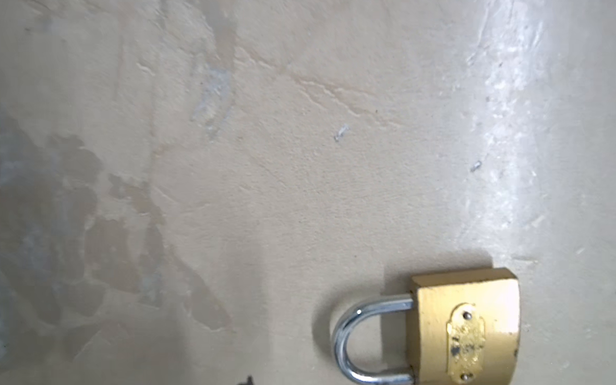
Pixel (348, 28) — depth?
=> About 12.1 centimeters
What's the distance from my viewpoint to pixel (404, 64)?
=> About 12.4 centimeters
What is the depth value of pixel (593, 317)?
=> About 14.9 centimeters
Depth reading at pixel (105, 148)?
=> About 12.9 centimeters
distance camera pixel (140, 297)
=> About 14.3 centimeters
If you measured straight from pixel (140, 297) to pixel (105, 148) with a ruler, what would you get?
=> About 5.6 centimeters
